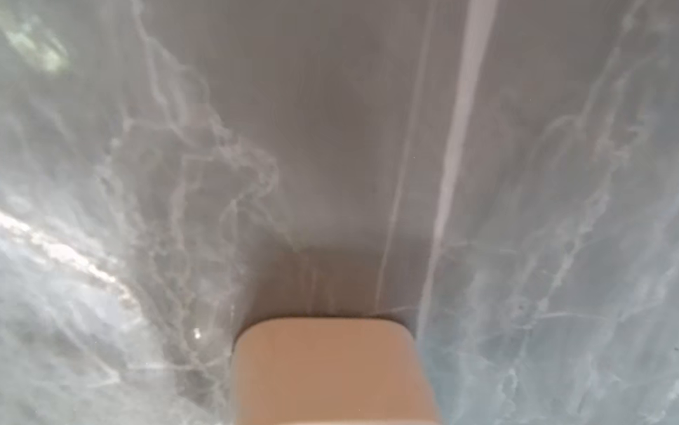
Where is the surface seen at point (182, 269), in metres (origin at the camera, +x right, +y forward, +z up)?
(-0.030, 0.087, -0.010)

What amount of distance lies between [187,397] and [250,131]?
60 mm

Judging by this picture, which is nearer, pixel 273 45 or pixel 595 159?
pixel 273 45

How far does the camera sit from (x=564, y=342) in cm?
11.7

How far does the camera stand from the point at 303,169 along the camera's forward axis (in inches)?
3.26

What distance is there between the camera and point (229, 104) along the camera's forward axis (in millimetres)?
75

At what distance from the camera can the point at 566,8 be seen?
3.12 inches

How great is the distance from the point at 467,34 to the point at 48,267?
0.080 meters

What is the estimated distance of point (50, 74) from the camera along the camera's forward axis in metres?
0.069

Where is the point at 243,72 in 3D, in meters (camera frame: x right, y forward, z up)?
(-0.015, 0.074, 0.020)

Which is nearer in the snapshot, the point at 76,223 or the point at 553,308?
the point at 76,223

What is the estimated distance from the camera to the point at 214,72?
7.3cm

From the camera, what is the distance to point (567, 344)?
117mm

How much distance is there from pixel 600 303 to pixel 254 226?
85mm

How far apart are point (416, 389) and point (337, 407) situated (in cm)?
1.6

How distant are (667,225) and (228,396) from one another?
0.104 m

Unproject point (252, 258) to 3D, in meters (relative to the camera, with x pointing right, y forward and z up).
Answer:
(-0.017, 0.089, -0.008)

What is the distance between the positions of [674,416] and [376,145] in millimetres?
133

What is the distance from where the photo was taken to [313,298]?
0.096 meters

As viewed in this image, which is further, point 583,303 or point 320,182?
point 583,303

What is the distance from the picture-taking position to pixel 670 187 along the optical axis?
0.101m
